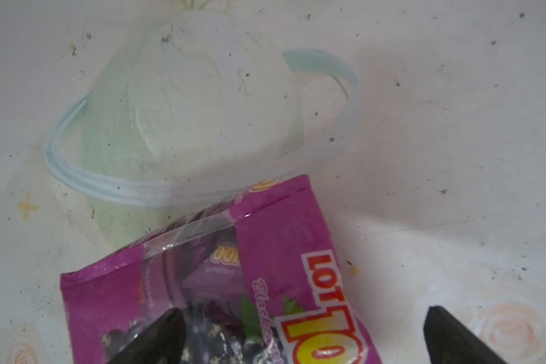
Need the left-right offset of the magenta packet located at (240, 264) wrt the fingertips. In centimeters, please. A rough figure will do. 3 centimeters left
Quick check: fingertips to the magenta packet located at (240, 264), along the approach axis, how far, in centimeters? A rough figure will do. 2 centimeters
